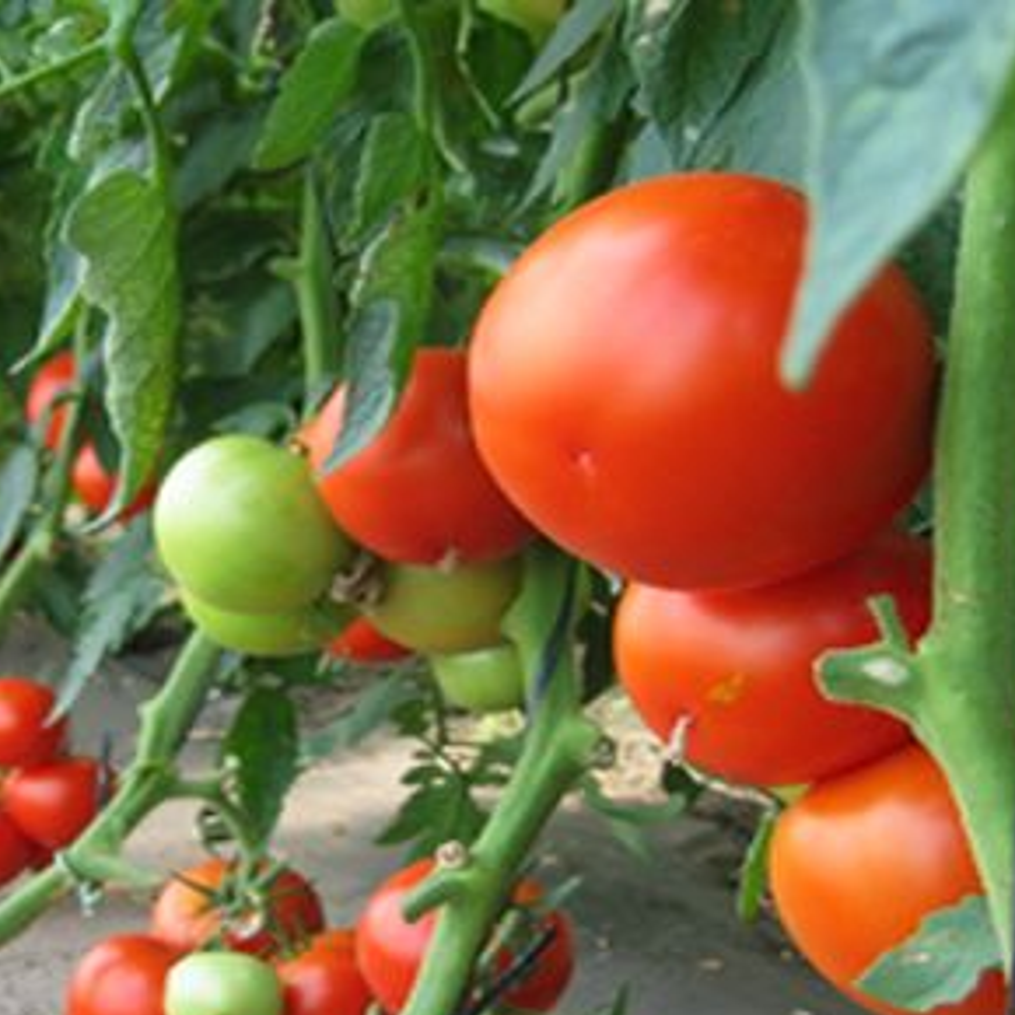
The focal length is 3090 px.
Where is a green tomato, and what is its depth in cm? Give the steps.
Location: (246, 526)
Edge pixels: (169, 474), (327, 586)
Apparent size = sqrt((327 - 169)^2 + (586 - 474)^2) = 194 px
Real size: about 5.7 cm
Depth = focal length * real size / apparent size = 3090 * 5.7 / 194 = 90.8 cm
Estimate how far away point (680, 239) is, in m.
0.67
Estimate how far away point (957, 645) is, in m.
0.64
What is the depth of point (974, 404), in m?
0.64
